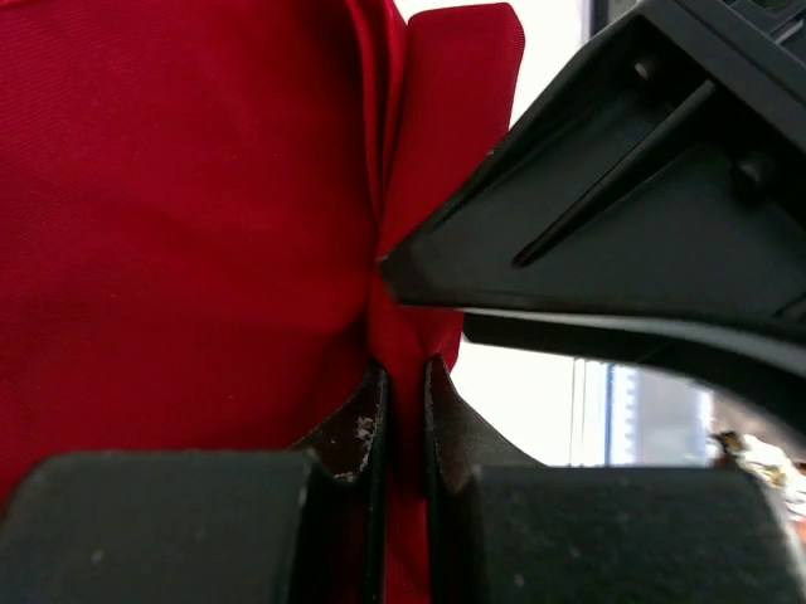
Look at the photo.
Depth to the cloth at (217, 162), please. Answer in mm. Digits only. 123
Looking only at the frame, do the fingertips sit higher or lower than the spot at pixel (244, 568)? higher
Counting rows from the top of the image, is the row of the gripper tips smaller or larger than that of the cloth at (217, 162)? larger
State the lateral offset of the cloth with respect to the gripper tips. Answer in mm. left: 46
